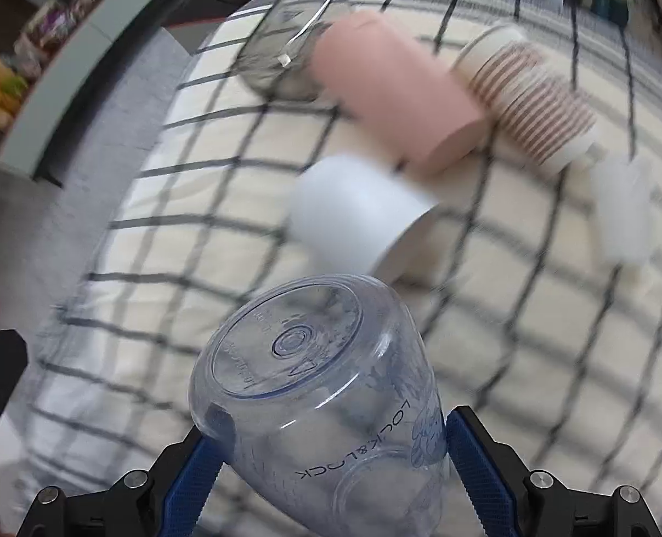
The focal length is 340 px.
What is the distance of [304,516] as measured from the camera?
83mm

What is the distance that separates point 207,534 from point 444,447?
0.756 ft

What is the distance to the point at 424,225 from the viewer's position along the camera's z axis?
0.535 ft

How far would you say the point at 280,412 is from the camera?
7.7 cm

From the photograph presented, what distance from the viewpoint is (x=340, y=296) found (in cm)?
10.5

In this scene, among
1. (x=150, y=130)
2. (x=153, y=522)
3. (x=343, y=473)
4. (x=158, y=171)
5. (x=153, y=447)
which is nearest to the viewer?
(x=153, y=522)

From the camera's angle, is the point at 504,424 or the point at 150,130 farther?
the point at 150,130

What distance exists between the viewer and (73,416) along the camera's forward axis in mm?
229

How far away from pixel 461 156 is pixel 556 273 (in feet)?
0.322

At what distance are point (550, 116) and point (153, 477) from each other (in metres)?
0.242

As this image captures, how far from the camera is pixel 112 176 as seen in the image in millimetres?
997

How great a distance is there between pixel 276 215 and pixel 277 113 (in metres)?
0.091

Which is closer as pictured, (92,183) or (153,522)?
(153,522)

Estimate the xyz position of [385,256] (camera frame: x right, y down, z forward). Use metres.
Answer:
(0.024, -0.005, 0.149)

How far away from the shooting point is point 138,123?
101.8 cm

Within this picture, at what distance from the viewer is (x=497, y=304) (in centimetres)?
18.9

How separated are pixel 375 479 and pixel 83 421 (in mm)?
303

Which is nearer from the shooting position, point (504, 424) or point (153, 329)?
point (504, 424)

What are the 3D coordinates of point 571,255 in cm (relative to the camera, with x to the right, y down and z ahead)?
(15.7, -1.5, 18.3)

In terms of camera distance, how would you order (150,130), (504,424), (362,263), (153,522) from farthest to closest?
(150,130)
(504,424)
(362,263)
(153,522)

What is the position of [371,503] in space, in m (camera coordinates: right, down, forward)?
(0.012, 0.069, 0.082)

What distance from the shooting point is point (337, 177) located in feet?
0.530

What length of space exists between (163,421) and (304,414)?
0.696 feet
